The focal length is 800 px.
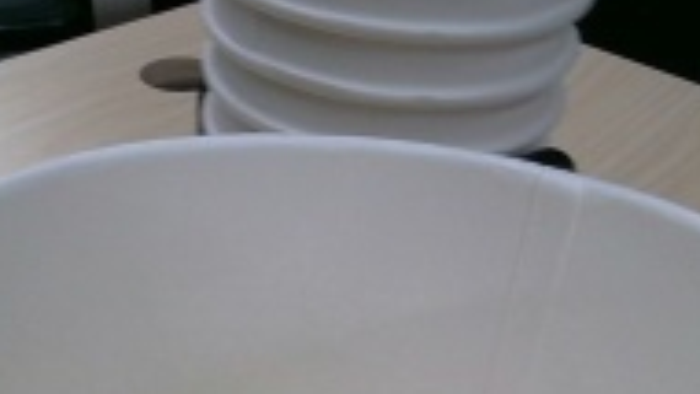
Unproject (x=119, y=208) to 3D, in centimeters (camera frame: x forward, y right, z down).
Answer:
(8.9, -2.6, 0.1)

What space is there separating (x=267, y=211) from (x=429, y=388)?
32mm

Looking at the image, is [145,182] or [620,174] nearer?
[145,182]

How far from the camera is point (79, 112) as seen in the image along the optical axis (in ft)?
1.447

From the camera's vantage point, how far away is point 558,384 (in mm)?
100

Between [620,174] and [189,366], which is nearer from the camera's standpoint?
[189,366]

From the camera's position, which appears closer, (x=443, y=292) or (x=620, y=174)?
(x=443, y=292)

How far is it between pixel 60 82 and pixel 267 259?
412 mm

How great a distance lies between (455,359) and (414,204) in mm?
21

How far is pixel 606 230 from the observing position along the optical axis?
0.097 metres

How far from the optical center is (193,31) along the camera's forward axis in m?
0.549

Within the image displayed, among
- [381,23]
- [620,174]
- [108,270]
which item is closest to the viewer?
[108,270]

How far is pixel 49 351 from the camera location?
0.273 ft

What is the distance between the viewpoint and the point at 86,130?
16.78 inches

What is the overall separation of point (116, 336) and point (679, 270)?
6.4cm

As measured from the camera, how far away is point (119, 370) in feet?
0.299

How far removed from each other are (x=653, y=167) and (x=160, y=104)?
10.82 inches

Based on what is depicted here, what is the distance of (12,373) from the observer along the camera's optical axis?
0.079 m

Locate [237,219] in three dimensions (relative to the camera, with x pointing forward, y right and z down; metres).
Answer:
(0.097, -0.014, 0.003)

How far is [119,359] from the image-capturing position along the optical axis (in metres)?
0.091

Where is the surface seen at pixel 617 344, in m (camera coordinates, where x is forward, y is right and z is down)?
(0.096, 0.031, 0.017)

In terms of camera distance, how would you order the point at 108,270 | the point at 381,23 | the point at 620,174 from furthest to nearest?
the point at 620,174, the point at 381,23, the point at 108,270

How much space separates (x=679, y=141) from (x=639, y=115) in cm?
3.2
